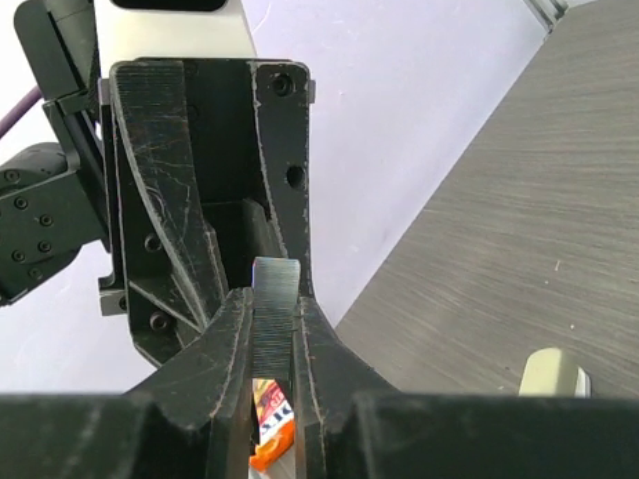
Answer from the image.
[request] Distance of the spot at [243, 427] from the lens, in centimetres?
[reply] The spot at [243, 427] sits about 9.4 cm away.
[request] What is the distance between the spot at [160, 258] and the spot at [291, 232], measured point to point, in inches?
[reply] Estimated: 2.0 in.
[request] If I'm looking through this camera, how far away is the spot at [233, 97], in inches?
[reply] The camera is 7.3 in from the spot at [233, 97].
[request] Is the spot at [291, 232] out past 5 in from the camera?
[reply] yes
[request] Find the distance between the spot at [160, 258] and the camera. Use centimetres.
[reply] About 18.7 cm from the camera.
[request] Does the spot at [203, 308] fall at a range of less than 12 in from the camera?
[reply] yes
